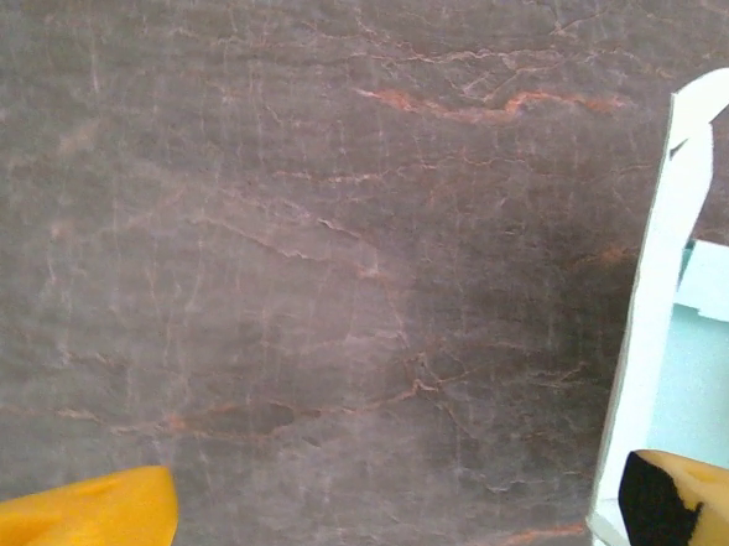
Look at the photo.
**What's the left-right separation from the fingertips to the paper box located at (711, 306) (cm)? Roughly is fine.**
19 cm to the right

**What's the along-axis gap between the gripper tips and the paper box (cm)? Roughly is fine.**
~19 cm

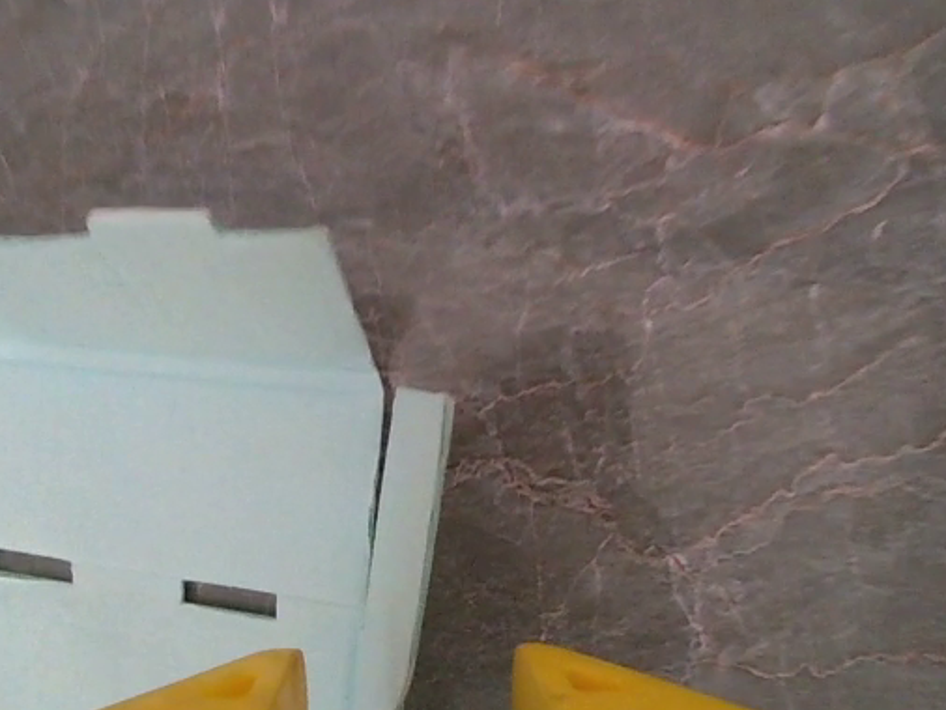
**What's the left-right separation from the fingertips to the paper box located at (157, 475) (cm)? Roughly is fine.**
5 cm to the left

**What's the along-axis gap between the gripper tips and the paper box (cm)? Roughly is fine.**
~6 cm

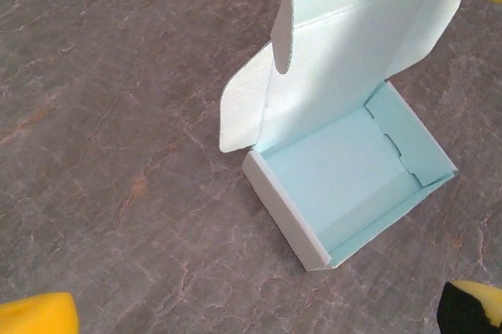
**What's the left-right separation from the fingertips to the paper box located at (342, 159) (cm)? Roughly is fine.**
8 cm to the right

**What's the along-axis gap between the gripper tips and the paper box (cm)? Roughly is fine.**
~24 cm

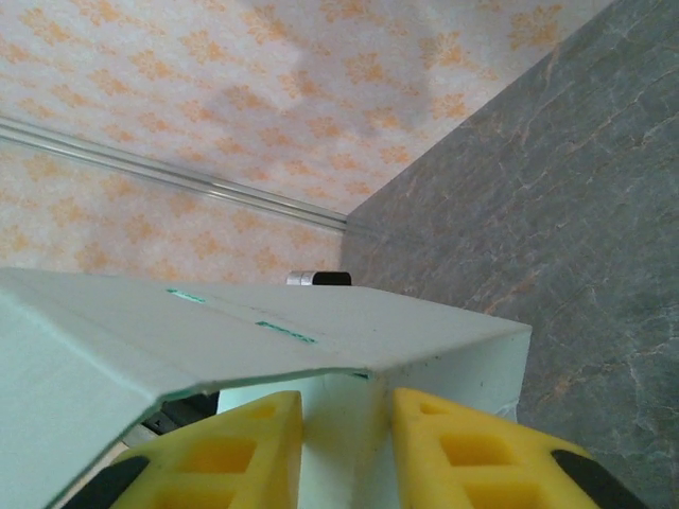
**What's the left-right separation from the fingertips to the paper box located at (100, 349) (cm)? Roughly is fine.**
4 cm to the left

